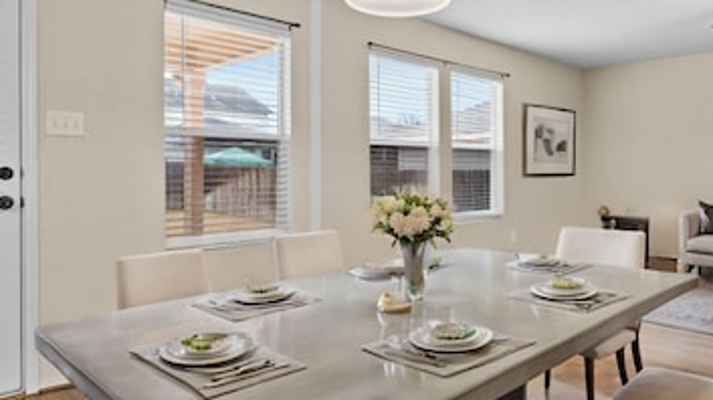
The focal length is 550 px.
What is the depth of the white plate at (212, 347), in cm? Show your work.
Edges: (157, 353), (256, 346)
Real size ≈ 23.2 cm
Apparent size = √((256 - 157)² + (353 - 346)²) = 99 px
Depth = focal length · real size / apparent size = 550 · 23.2 / 99 = 128.9 cm
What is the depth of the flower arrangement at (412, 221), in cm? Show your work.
Edges: (372, 217), (453, 217)
Real size ≈ 26.8 cm
Apparent size = 453 - 372 = 81 px
Depth = focal length · real size / apparent size = 550 · 26.8 / 81 = 182.0 cm
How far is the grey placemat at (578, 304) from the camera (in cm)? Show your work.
Edges: (510, 295), (628, 297)
Real size ≈ 38.6 cm
Apparent size = √((628 - 510)² + (297 - 295)²) = 118 px
Depth = focal length · real size / apparent size = 550 · 38.6 / 118 = 179.9 cm
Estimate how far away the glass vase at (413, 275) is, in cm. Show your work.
Edges: (413, 242), (413, 301)
Real size ≈ 19.9 cm
Apparent size = 301 - 242 = 59 px
Depth = focal length · real size / apparent size = 550 · 19.9 / 59 = 185.5 cm
